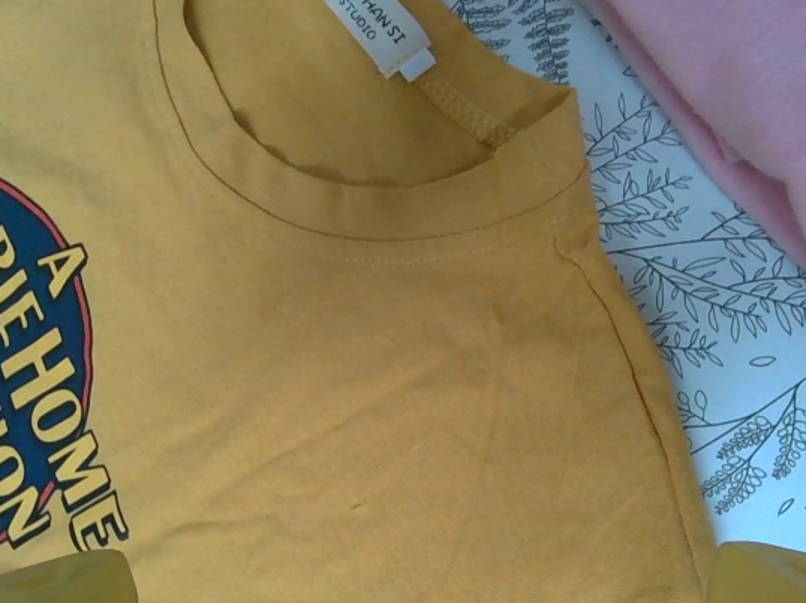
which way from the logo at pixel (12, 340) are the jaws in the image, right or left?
right
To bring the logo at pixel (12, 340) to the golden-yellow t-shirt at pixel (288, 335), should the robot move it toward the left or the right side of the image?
right
